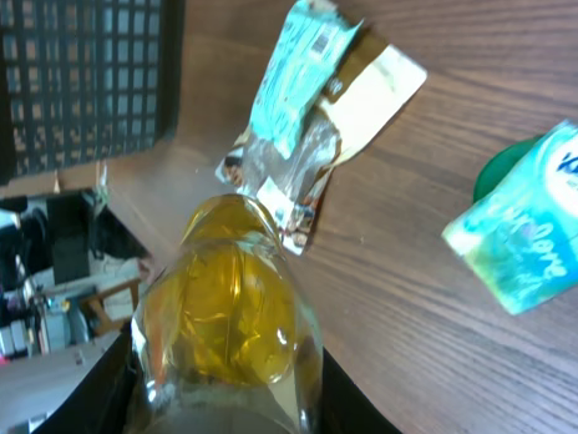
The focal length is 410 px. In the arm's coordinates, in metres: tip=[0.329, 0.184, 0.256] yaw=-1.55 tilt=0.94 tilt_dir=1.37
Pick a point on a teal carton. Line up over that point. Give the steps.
Teal carton: pixel (542, 233)
Spot straight below the gripper: (501, 235)
Error right in the picture ≈ 0.015 m
Error up in the picture ≈ 0.005 m
Picture right, in the arm's axes = (cos(yaw), sin(yaw)) = (cos(-1.55), sin(-1.55)) = (0.021, -1.000)
Picture up, in the arm's axes = (-sin(yaw), cos(yaw)) = (1.000, 0.021)
Move = error right * picture right + error up * picture up = 0.015 * (0.021, -1.000) + 0.005 * (1.000, 0.021) = (0.005, -0.015) m
New position = tip + move = (0.329, 0.184) + (0.005, -0.015) = (0.334, 0.169) m
Distance to move = sqrt(0.005^2 + (-0.015)^2) = 0.016 m
Lined up already (within 0.02 m)? 0.016 < 0.02, so yes
